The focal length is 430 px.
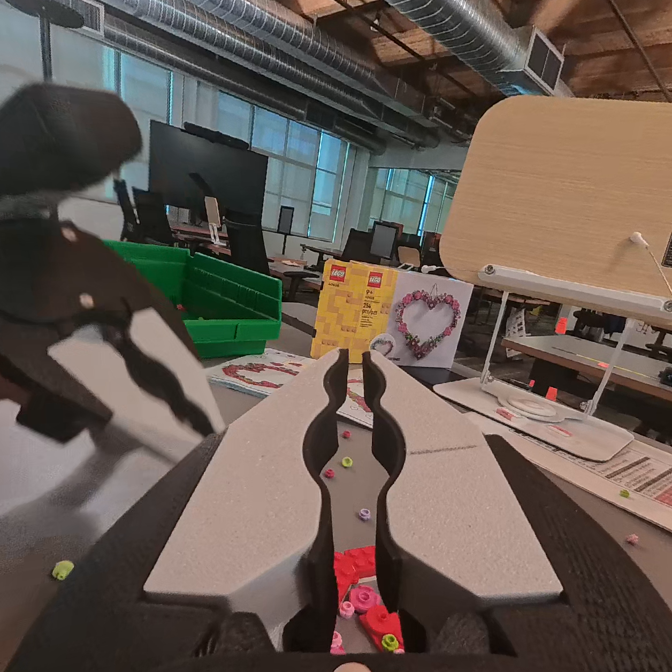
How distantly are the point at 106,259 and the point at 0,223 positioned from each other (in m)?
0.045

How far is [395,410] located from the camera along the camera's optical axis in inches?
4.01

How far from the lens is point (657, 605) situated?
55 millimetres

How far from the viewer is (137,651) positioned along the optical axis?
0.054m

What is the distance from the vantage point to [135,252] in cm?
72.1

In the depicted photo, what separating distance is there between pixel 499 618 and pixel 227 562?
4.2 cm

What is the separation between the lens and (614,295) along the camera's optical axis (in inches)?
18.17

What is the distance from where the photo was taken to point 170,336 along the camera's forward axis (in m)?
0.248

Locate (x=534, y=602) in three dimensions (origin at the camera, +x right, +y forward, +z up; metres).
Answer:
(0.029, 0.057, -0.040)

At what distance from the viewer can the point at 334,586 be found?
0.658 feet

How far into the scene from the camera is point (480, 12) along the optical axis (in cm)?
362.7

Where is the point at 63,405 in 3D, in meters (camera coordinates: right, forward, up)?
(-0.126, 0.205, -0.035)

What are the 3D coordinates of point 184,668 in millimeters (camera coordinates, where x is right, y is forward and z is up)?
(-18, 48, -41)

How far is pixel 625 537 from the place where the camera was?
0.297 metres

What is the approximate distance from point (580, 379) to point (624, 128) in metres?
1.430
